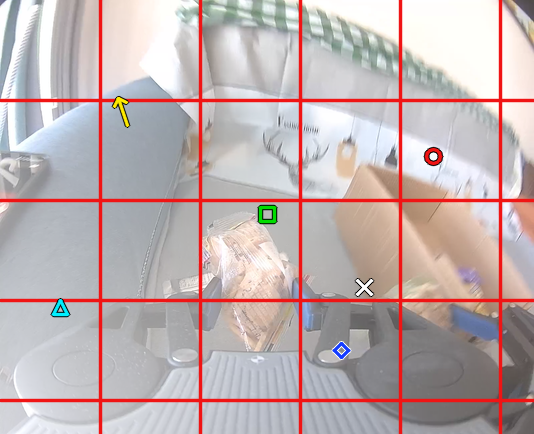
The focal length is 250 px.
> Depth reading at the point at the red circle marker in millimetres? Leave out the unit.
692
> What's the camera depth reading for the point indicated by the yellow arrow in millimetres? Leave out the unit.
304
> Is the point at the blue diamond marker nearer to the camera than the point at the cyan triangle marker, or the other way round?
point at the blue diamond marker
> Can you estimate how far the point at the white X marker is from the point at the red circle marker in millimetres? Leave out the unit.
655
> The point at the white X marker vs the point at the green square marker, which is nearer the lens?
point at the white X marker
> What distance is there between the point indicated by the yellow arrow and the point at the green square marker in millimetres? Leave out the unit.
327
